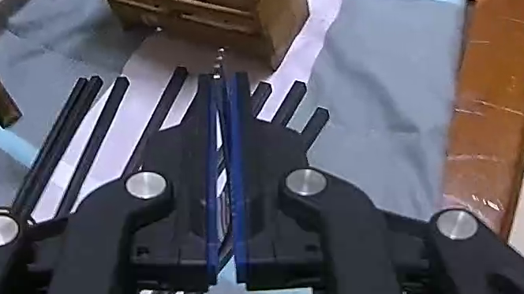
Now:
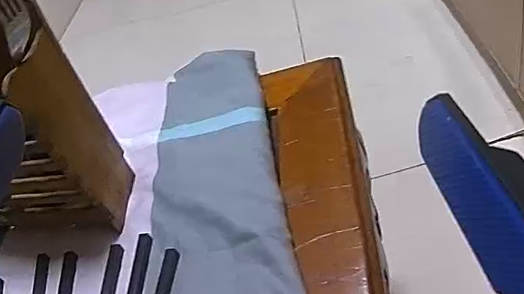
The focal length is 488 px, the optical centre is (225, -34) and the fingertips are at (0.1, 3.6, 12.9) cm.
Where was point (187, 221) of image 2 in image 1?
[351, 85]
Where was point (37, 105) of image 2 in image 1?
out of view
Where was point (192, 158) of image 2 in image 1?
[377, 19]
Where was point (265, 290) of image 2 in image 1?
[405, 196]
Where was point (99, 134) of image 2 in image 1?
out of view
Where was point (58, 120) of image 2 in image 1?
out of view
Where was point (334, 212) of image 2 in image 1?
[497, 136]
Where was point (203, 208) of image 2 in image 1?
[373, 78]
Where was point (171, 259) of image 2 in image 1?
[319, 120]
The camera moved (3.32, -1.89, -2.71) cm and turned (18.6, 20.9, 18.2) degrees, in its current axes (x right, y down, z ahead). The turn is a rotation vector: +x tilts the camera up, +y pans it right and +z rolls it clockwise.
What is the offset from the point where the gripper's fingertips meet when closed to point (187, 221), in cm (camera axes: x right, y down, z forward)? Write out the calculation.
Same point in image 1: (351, 85)
Lens distortion: too large to triangulate
Depth ≈ 27.7 cm
Right of the camera ≈ -2.4 cm
Down from the camera ≈ 16.1 cm
Offset = (right, down, depth) − fingertips = (-2.4, 16.1, 27.7) − (0.1, 3.6, 12.9) = (-2.5, 12.5, 14.8) cm
Between the fingers? no
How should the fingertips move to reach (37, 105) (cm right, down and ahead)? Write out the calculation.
Same point in image 1: out of view, so can't triangulate
Depth ≈ 25.5 cm
Right of the camera ≈ -10.7 cm
Down from the camera ≈ 7.9 cm
Offset = (right, down, depth) − fingertips = (-10.7, 7.9, 25.5) − (0.1, 3.6, 12.9) = (-10.8, 4.3, 12.6) cm
Between the fingers? no
